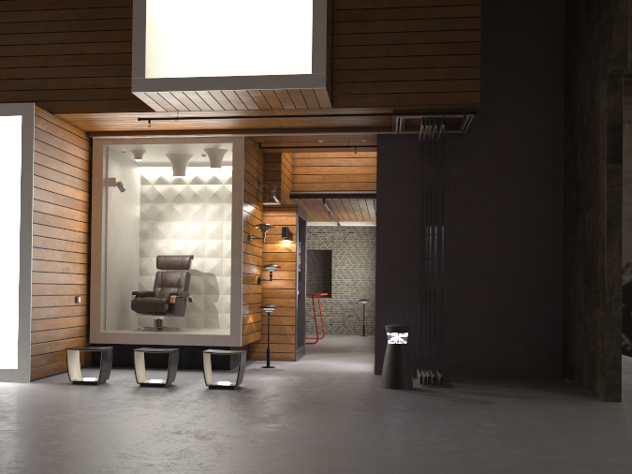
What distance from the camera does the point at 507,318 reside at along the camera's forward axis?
33.9 ft

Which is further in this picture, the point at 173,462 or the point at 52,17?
the point at 52,17

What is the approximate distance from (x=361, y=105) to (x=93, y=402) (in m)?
4.29

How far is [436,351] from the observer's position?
1004cm

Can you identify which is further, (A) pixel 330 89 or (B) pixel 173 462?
(A) pixel 330 89

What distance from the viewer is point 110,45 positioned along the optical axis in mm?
9528

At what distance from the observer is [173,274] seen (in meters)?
11.8

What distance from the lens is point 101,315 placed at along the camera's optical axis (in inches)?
420

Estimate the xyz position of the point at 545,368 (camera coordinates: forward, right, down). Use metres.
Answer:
(10.26, 2.79, 1.61)

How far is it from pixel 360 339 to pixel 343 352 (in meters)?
3.86

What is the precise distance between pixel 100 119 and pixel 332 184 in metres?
4.76

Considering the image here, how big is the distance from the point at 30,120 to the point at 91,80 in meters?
0.90

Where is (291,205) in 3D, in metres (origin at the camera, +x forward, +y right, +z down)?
(12.25, -0.36, -0.46)

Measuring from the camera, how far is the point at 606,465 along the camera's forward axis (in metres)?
5.19

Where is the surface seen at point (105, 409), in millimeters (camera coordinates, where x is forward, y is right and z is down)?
(6992, -1814, 1488)

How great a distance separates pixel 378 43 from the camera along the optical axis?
926 cm

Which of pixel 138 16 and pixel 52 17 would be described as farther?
pixel 52 17

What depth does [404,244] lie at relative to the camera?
10497mm

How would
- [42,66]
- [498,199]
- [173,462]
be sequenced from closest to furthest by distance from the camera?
[173,462]
[42,66]
[498,199]

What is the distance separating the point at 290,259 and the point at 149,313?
2207mm

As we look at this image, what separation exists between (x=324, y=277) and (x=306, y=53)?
1127 cm

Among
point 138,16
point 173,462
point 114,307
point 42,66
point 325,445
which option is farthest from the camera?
point 114,307

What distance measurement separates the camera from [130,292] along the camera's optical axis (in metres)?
11.9
